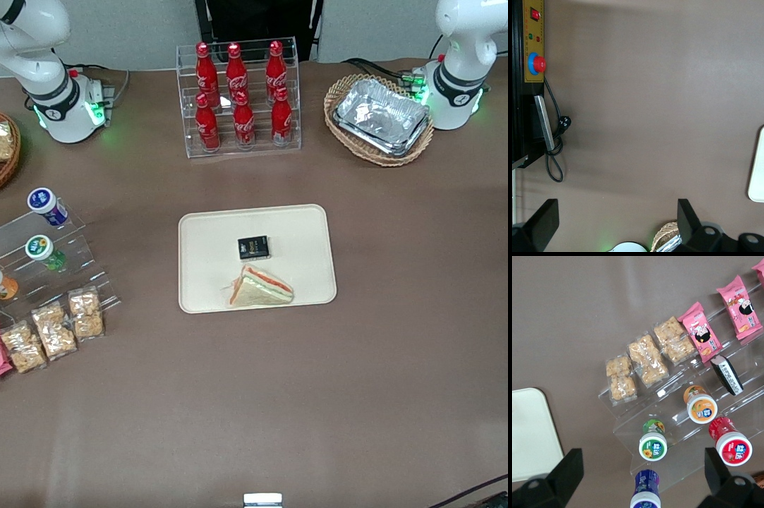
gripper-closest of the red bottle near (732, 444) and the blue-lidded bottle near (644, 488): the red bottle
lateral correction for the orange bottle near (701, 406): right by 9 cm
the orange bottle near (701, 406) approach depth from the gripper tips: 23 cm
